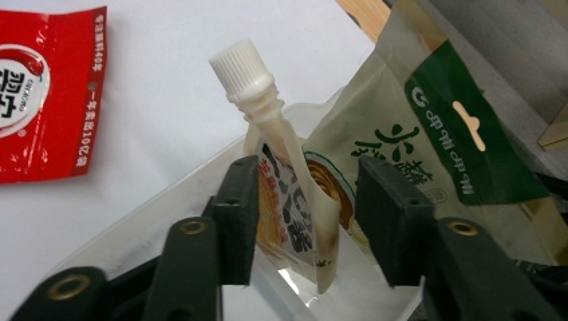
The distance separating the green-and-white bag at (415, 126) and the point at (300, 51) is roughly 188mm.
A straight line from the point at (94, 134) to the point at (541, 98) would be 1733mm long.
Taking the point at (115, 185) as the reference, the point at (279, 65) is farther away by 72mm.
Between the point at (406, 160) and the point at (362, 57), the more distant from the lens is the point at (362, 57).
